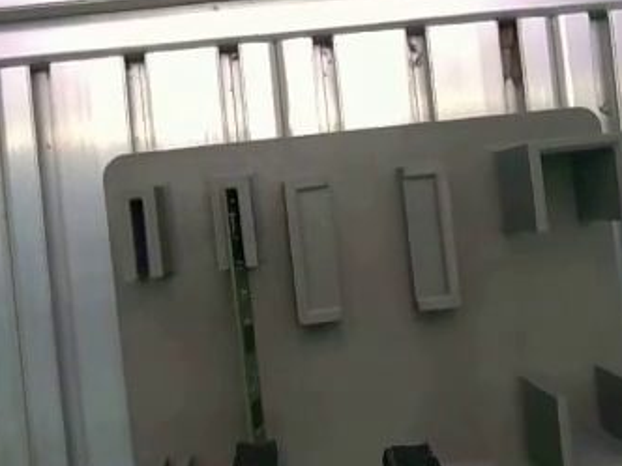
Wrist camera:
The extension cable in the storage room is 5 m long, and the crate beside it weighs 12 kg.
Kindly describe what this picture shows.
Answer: The picture shows a grey board with several raised rectangular holders in front of a ridged metallic surface, with a thin green strip standing in one of the slots and dark gripper tips at the bottom edge.
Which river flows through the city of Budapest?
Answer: The Danube
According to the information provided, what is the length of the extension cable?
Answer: The extension cable is 5 m long.
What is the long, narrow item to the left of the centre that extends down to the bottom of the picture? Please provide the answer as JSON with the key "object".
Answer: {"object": "thin green strip resembling a circuit board"}
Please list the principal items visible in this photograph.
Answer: Grey board with slotted holders, thin green strip, ridged metal surface, black gripper tips
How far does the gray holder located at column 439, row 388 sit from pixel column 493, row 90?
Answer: ~12.7 centimeters
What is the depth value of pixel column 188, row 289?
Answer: ~30.2 centimeters
